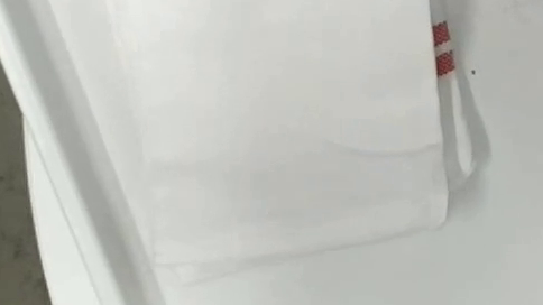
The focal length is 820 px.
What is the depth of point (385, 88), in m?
0.383
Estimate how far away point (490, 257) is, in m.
0.428
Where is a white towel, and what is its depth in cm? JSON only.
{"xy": [279, 21], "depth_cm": 37.4}
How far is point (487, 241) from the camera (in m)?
0.426
